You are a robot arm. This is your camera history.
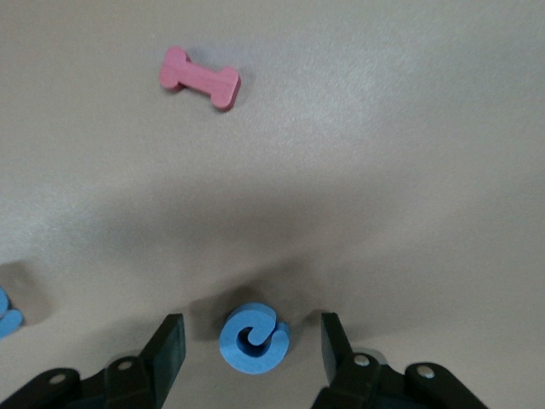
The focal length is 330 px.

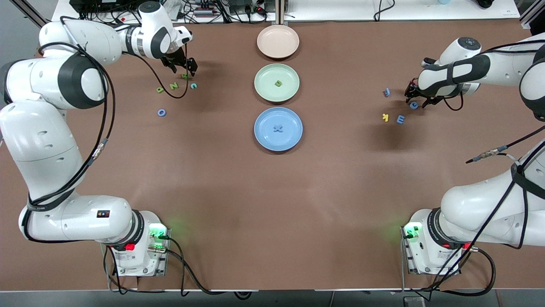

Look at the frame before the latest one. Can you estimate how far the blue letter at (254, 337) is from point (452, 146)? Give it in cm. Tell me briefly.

The distance separating point (452, 146) and the blue letter at (254, 337) is roughly 12.5 centimetres.

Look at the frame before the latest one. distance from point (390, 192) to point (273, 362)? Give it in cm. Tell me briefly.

The distance of point (390, 192) from point (273, 362) is about 9.5 centimetres.

